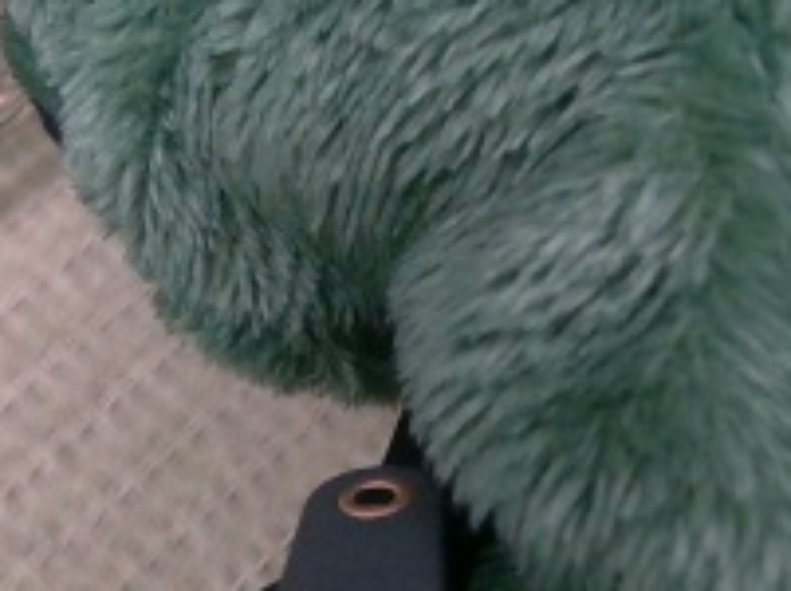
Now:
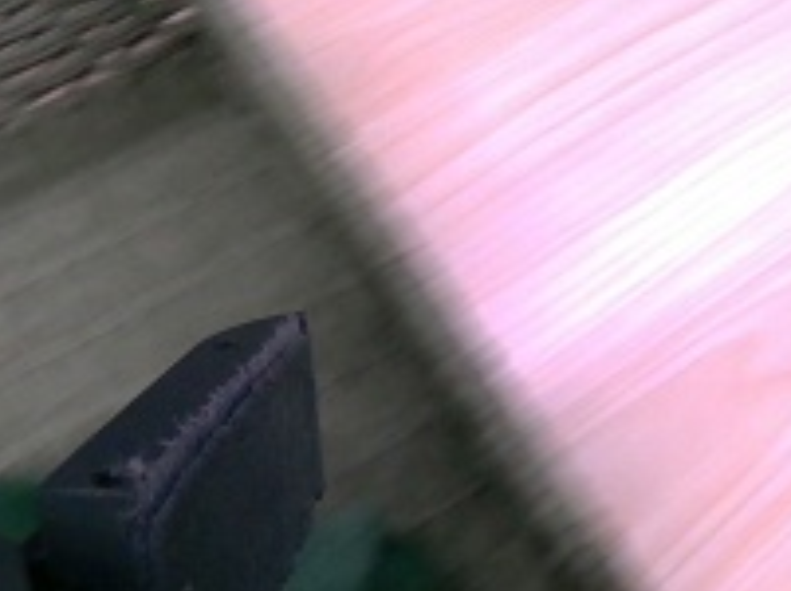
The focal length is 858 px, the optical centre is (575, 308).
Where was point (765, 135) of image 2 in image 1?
hidden
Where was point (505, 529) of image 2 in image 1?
hidden
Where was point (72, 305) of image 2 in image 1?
[125, 261]
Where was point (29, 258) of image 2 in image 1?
[76, 228]
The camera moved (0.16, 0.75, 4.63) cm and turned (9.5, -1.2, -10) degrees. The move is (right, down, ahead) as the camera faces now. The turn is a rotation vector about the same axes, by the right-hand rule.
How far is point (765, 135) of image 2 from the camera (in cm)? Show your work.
In image 1: hidden, so can't triangulate
Depth by eye ≈ 30.2 cm
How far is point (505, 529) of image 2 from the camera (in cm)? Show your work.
In image 1: hidden, so can't triangulate
Depth by eye ≈ 23.9 cm
